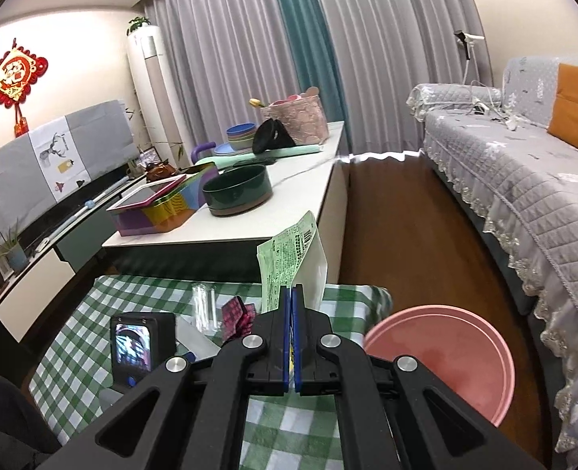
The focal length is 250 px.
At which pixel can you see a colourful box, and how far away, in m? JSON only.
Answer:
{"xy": [158, 207], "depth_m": 0.456}

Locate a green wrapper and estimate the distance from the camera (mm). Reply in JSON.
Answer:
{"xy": [290, 251], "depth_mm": 158}

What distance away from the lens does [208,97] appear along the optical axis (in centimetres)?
194.9

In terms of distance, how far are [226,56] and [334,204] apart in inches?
78.15

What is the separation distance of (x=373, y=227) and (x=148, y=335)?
1.026 m

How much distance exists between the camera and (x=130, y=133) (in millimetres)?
1534

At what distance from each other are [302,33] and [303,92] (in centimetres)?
53.2

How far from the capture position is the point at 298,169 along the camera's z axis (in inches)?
24.74

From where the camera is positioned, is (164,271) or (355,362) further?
(164,271)

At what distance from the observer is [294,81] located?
175.0 cm

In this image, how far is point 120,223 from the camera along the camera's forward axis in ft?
1.701

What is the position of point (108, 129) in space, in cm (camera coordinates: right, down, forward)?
(-133.9, -78.3, 133.1)

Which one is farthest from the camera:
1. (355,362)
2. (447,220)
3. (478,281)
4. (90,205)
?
(90,205)

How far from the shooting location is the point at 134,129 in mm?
1690

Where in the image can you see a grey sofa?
(530, 195)

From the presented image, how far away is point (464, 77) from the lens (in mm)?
1270

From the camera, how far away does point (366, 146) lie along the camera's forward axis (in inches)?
75.80

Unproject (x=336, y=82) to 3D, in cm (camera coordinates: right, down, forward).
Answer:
(38.1, -122.9, 168.6)

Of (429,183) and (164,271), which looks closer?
(164,271)

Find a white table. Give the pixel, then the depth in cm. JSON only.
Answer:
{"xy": [250, 219], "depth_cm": 43.6}

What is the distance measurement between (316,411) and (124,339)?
0.217 m

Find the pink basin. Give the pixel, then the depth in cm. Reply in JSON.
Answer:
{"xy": [442, 355], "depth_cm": 34.4}

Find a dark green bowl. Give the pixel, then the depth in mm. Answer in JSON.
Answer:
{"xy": [238, 189], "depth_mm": 444}
